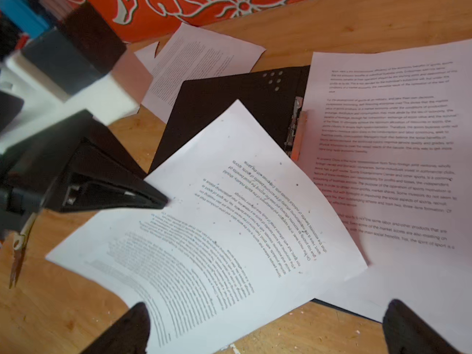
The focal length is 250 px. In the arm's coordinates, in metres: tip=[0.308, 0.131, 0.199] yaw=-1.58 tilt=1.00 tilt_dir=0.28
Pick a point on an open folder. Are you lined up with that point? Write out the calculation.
Open folder: at (222, 92)
Where the gripper would land if it went straight down: (341, 309)
Error right in the image: about -0.162 m
Error up in the image: about 0.327 m
Image right, in the arm's axes = (cos(yaw), sin(yaw)) = (cos(-1.58), sin(-1.58)) = (-0.009, -1.000)
Image up, in the arm's axes = (-sin(yaw), cos(yaw)) = (1.000, -0.009)
Move = error right * image right + error up * image up = -0.162 * (-0.009, -1.000) + 0.327 * (1.000, -0.009) = (0.328, 0.159) m
Goal = tip + move = (0.308, 0.131) + (0.328, 0.159) = (0.636, 0.290) m
Distance to move = sqrt(0.328^2 + 0.159^2) = 0.365 m
Lined up (within 0.02 m)? 0.365 >= 0.02, so no
